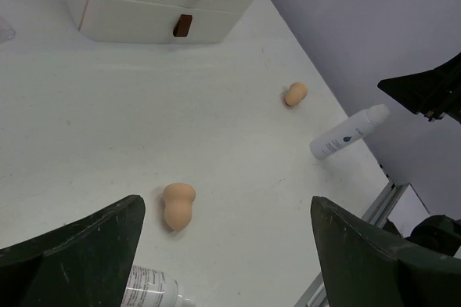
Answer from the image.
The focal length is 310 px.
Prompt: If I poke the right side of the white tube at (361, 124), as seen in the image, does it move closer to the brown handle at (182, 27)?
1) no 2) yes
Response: 2

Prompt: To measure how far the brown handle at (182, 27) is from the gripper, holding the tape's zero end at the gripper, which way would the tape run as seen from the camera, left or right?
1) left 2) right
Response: 1

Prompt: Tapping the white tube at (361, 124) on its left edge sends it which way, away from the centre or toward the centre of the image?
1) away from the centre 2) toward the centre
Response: 1

